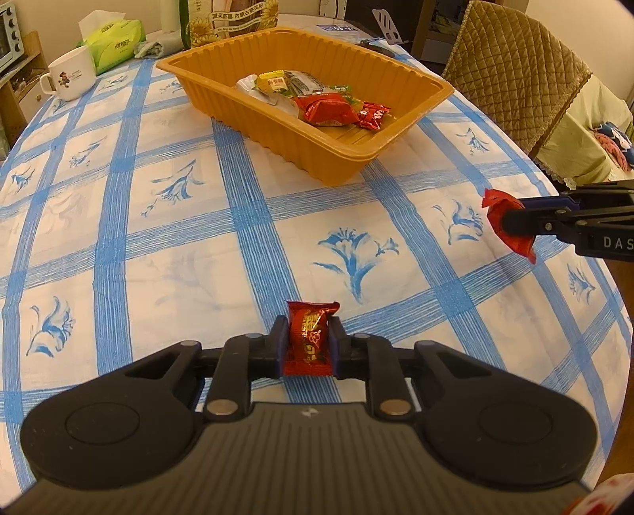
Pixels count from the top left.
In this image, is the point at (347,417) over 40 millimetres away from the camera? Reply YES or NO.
YES
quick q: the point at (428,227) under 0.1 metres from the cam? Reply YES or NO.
NO
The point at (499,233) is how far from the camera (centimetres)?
about 19.2 centimetres
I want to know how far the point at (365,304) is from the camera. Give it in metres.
about 0.192 metres
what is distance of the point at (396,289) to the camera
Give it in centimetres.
about 20.0 centimetres
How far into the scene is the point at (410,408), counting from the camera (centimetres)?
about 5.8 centimetres
